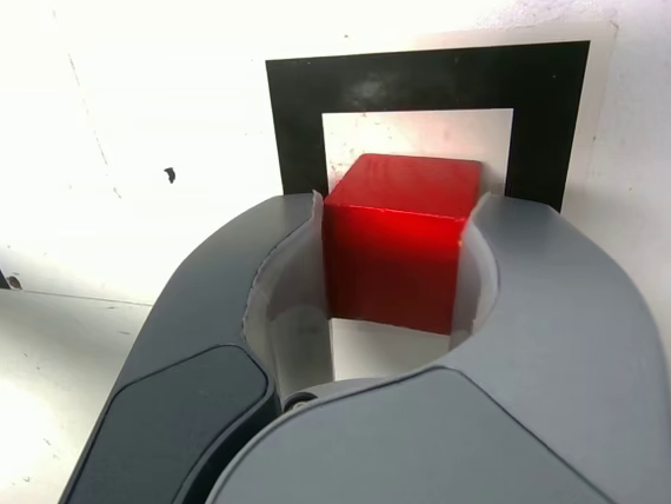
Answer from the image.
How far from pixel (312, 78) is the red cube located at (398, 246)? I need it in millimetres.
68 millimetres.
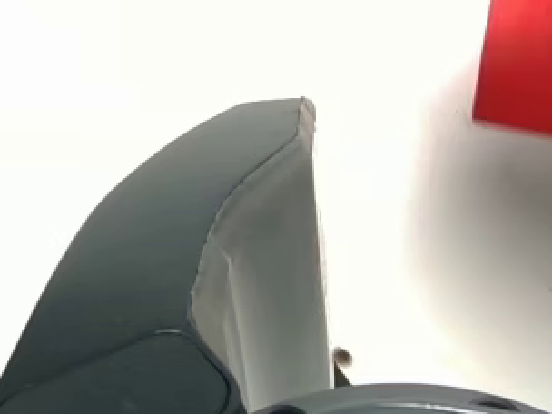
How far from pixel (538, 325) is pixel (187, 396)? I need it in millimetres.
209 millimetres.
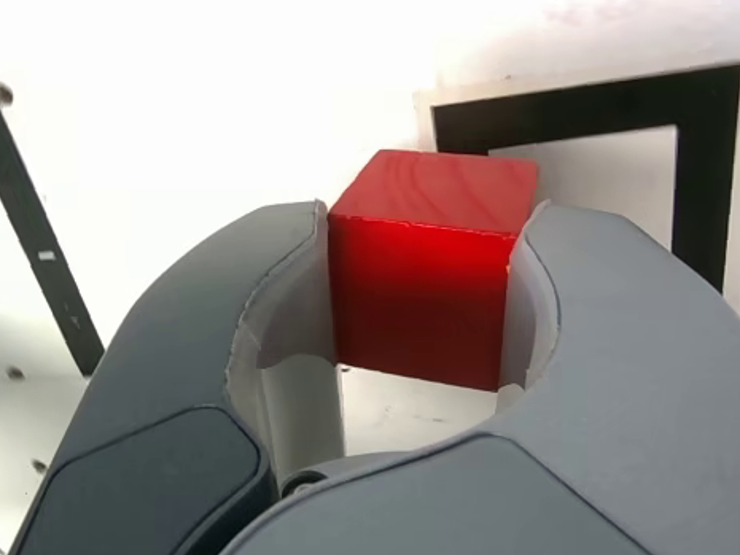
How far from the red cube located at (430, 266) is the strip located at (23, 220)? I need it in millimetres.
222 millimetres.
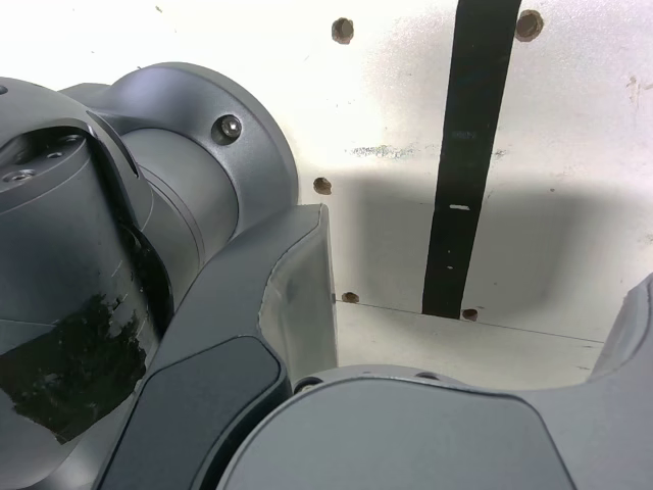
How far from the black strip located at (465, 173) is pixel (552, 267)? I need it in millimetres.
63 millimetres.
